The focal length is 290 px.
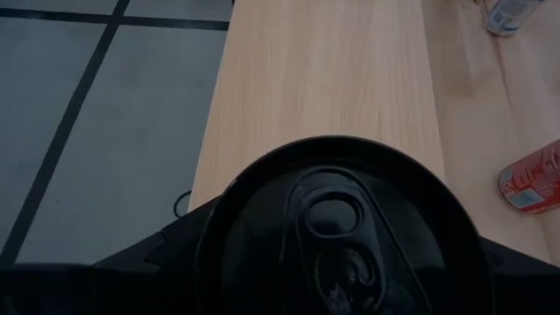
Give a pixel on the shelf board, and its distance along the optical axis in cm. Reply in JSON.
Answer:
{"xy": [325, 79], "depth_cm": 26.2}

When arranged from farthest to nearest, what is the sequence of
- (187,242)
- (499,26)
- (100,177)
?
(100,177) > (499,26) > (187,242)

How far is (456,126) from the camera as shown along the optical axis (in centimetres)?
40.3

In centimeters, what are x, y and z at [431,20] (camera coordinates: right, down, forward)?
(25.9, -23.4, 48.7)

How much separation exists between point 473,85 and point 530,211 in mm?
198

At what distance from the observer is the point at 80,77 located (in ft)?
5.036

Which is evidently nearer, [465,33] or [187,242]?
[187,242]

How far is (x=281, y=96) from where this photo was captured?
25.5 cm

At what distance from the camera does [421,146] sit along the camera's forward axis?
0.759 feet

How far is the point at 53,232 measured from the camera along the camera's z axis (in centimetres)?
119.6

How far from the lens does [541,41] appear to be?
462 millimetres

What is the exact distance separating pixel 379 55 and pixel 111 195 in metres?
1.315

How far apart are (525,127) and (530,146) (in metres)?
0.030

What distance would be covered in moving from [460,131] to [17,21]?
93.82 inches

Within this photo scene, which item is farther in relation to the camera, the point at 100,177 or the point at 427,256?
the point at 100,177

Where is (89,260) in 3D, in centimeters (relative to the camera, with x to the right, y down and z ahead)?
(-76.6, 41.5, 114.3)

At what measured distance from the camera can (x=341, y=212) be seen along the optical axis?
8.2cm

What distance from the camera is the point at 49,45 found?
5.382 feet
